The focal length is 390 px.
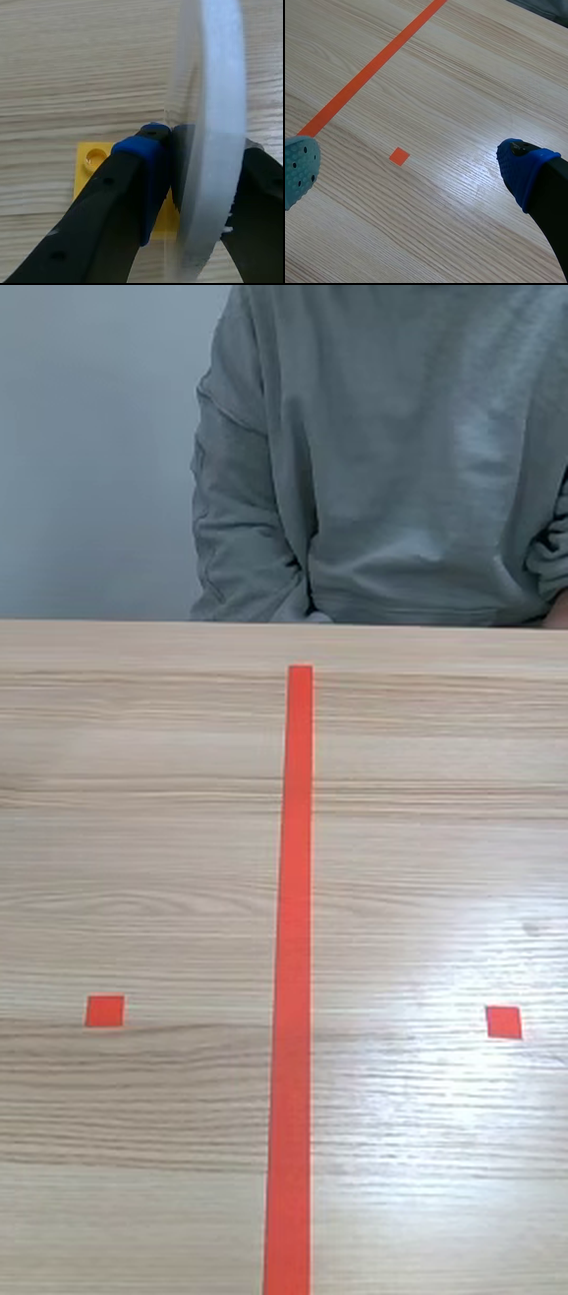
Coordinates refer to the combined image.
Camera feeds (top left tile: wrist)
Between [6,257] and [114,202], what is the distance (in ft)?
0.268

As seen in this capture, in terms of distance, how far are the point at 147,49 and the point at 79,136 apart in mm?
52

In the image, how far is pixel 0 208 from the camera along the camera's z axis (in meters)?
0.170

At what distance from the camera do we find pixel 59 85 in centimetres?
18.3

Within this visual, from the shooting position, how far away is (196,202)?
10.2cm

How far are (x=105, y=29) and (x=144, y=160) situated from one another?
0.278 feet

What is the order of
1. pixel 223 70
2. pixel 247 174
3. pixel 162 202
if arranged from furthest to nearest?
pixel 162 202 > pixel 247 174 > pixel 223 70

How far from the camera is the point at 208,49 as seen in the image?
93 millimetres

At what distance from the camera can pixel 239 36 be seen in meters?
0.094

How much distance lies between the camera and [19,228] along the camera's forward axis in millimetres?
166

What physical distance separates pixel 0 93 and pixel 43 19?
0.146 ft

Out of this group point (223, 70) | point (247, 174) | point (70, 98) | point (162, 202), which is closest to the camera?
point (223, 70)

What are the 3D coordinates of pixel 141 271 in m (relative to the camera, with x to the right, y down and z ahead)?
(0.000, 0.051, 0.152)

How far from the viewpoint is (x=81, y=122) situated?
0.576ft

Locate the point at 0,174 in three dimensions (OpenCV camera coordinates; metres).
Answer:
(-0.063, 0.015, 0.175)

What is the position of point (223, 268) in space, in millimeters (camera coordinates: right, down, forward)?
(31, 48, 148)

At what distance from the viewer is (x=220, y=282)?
0.482ft

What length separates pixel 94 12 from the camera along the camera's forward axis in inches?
7.58

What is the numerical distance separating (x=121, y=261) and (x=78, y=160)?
0.188 feet

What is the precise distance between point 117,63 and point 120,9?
0.030 metres

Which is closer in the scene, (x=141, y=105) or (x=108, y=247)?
(x=108, y=247)
